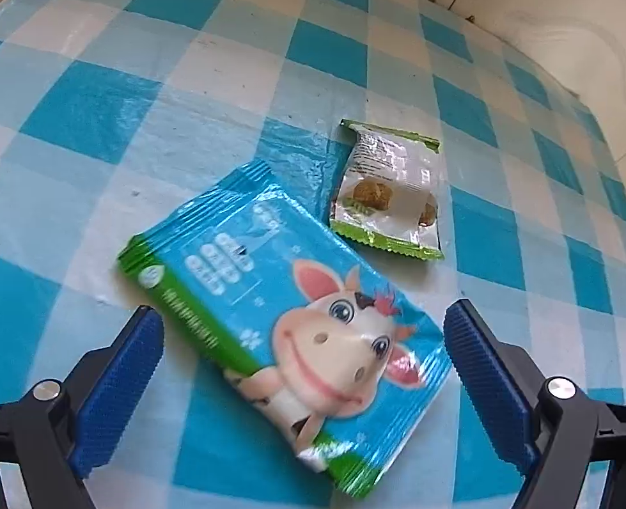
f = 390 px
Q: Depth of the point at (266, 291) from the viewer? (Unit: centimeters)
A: 13.8
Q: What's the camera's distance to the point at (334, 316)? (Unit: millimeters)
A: 142
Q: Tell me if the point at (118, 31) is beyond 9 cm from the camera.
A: yes
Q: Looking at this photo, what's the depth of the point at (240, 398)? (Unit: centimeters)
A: 13.0
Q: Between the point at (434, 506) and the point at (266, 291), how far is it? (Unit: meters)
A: 0.114
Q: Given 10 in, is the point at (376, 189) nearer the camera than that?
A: yes
